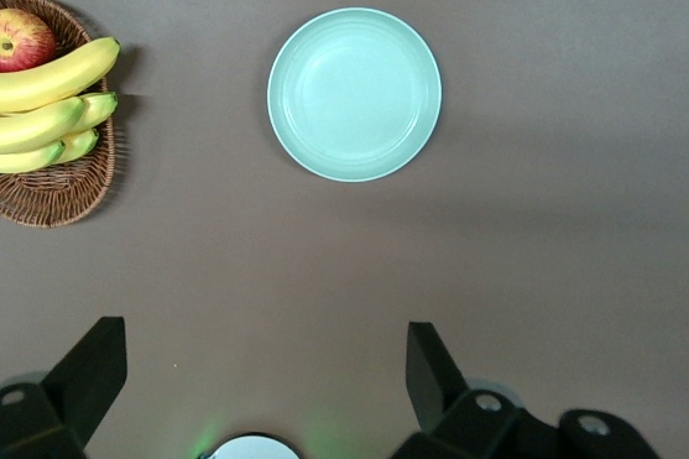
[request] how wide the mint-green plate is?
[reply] Best guess: 202 mm.
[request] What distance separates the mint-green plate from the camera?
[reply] Depth: 570 mm.
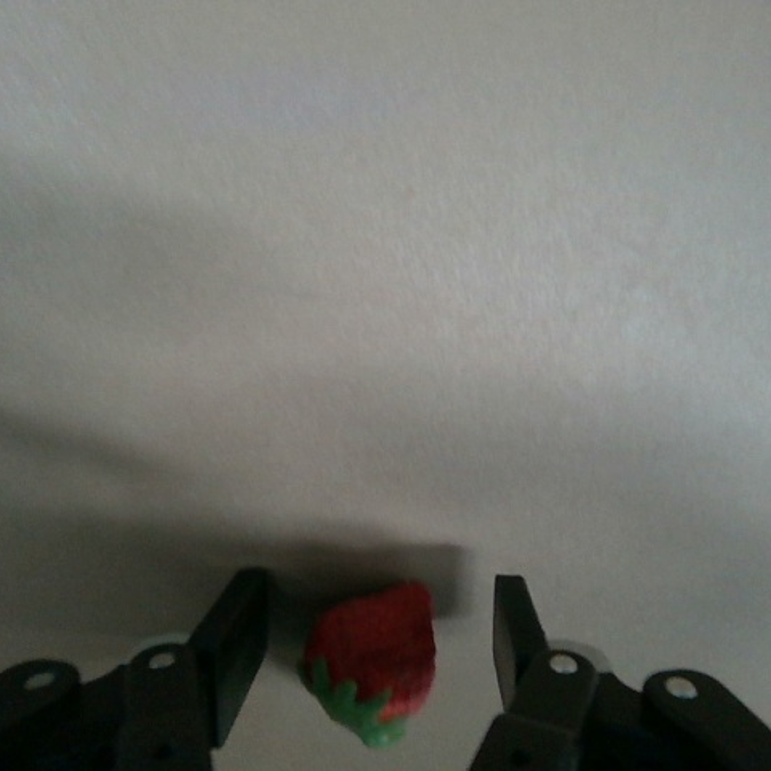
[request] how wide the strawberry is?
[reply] Best guess: 30 mm.
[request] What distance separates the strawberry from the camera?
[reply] Depth: 139 mm.
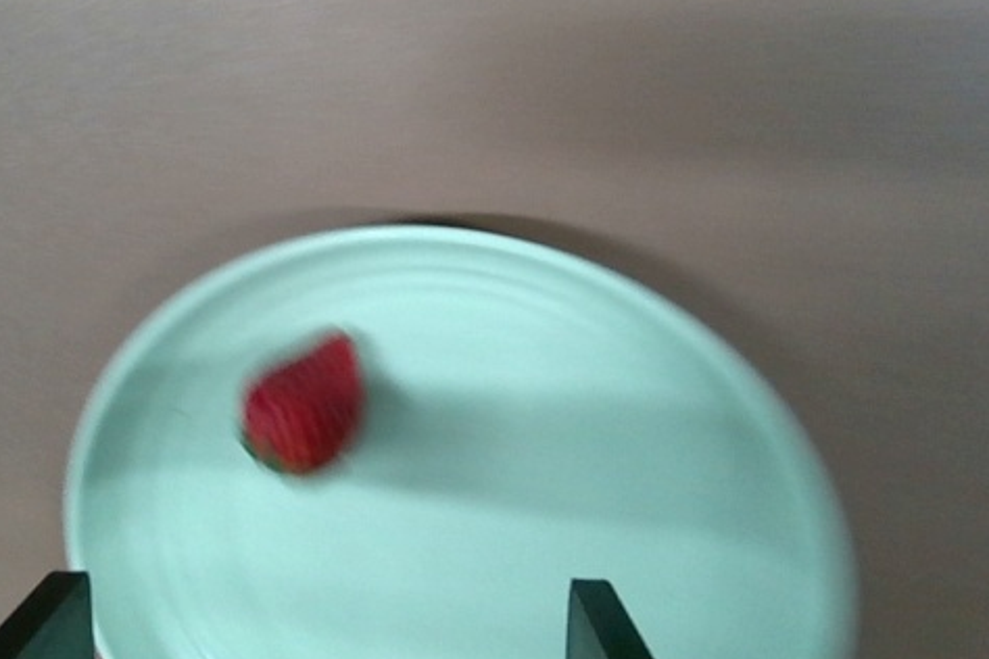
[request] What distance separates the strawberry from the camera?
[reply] Depth: 199 mm.
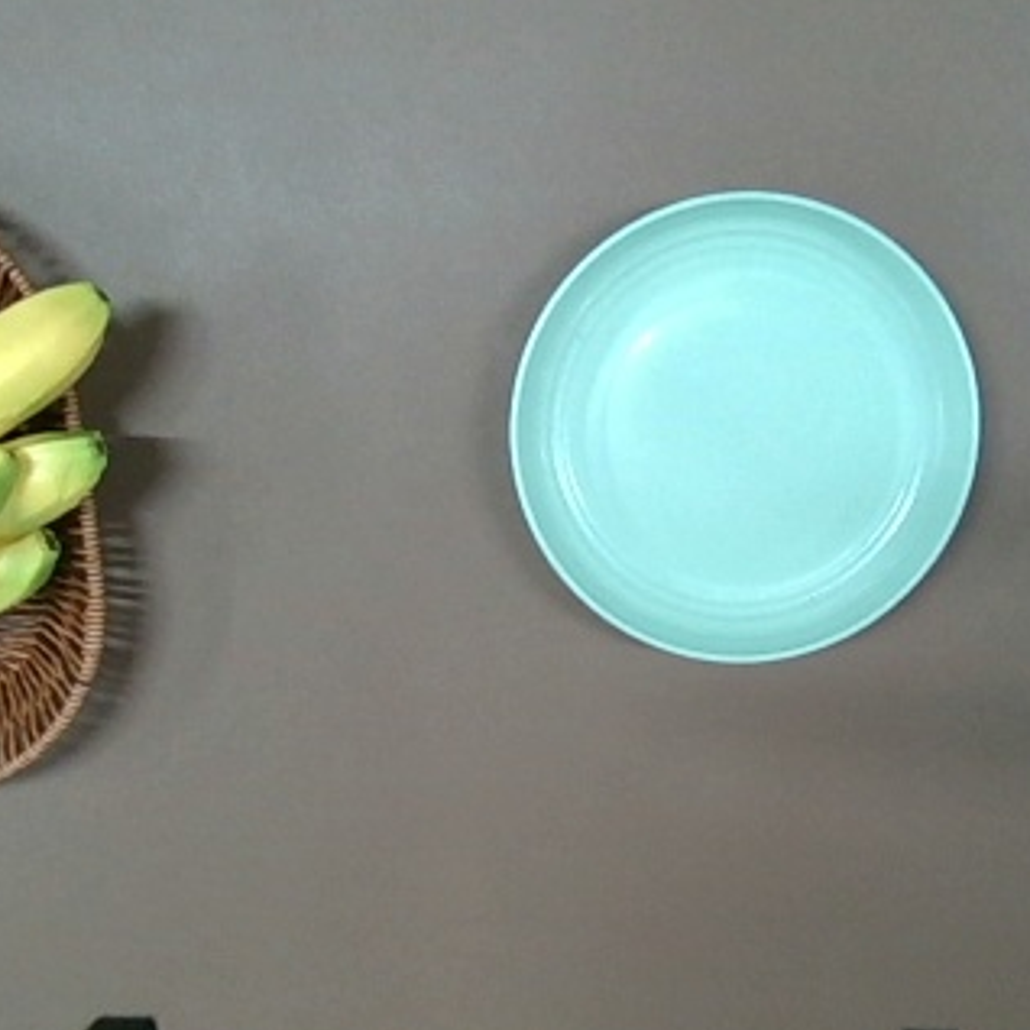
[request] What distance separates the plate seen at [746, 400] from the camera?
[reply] Depth: 553 mm.
